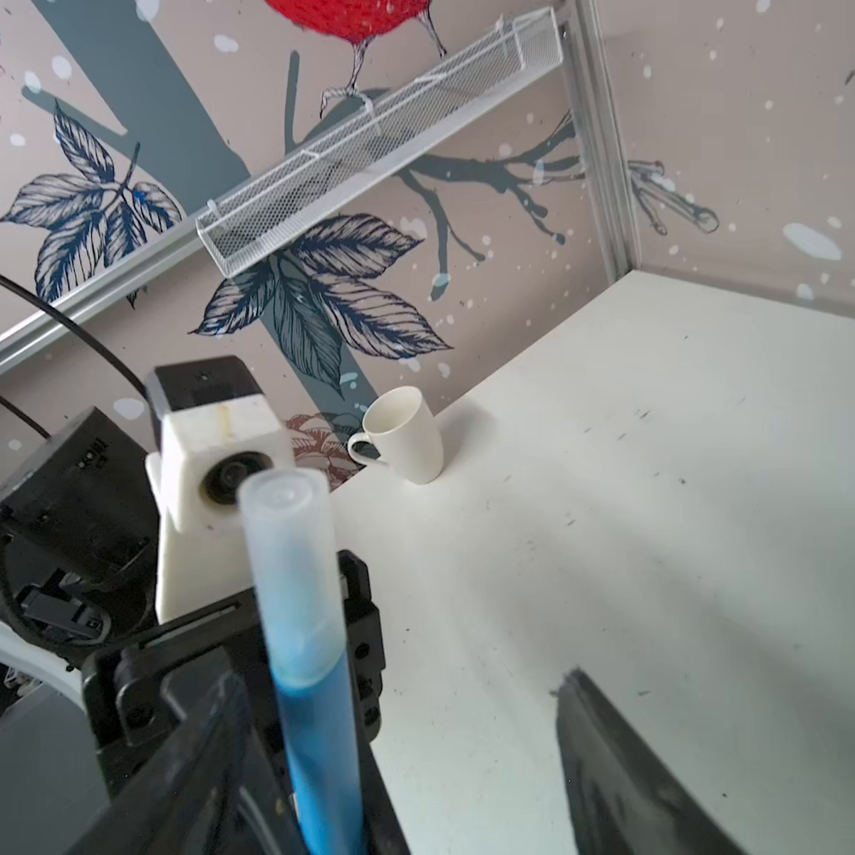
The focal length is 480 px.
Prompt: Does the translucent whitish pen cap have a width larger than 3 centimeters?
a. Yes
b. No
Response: b.

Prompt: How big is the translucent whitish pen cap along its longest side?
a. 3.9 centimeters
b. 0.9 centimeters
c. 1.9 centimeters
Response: a.

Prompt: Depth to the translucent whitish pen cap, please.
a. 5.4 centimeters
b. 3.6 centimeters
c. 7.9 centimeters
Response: c.

